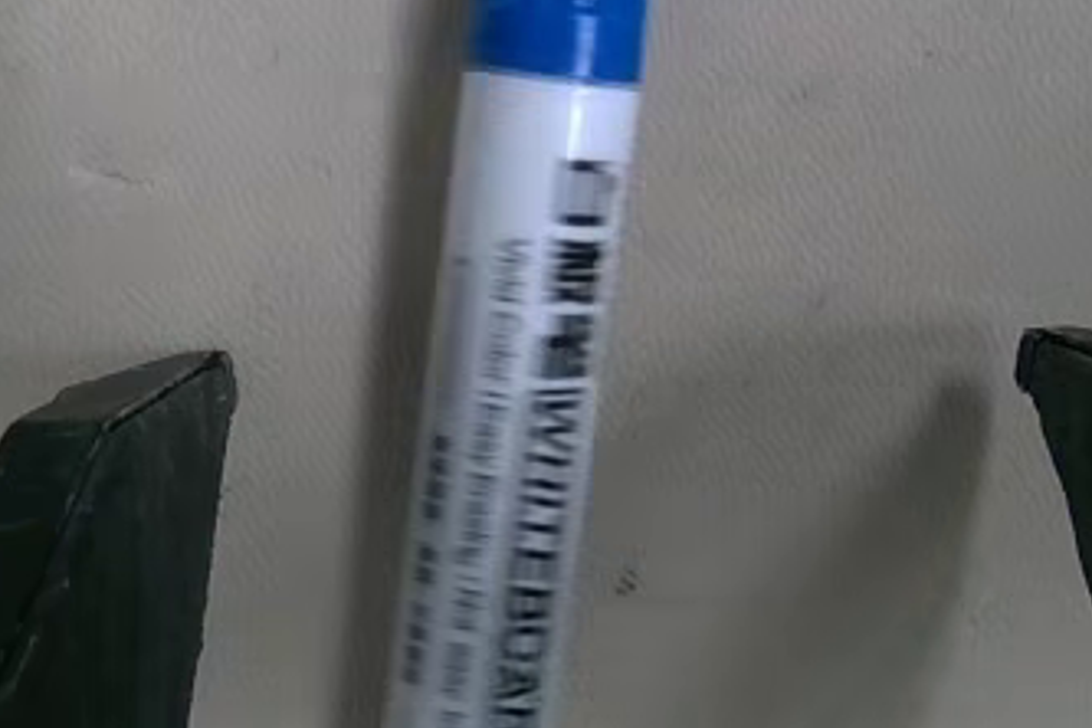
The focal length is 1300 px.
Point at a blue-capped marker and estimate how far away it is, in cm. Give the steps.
Position in the image: (526, 427)
Endpoints: (442, 263), (611, 284)
Size in the image = √((611 − 442)² + (284 − 263)²) = 170 px
Physical size ≈ 1.4 cm
Depth = focal length × physical size / size in the image = 1300 × 1.4 / 170 = 10.7 cm
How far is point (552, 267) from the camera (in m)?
0.10
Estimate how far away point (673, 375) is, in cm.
11.0
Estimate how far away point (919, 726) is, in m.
0.12
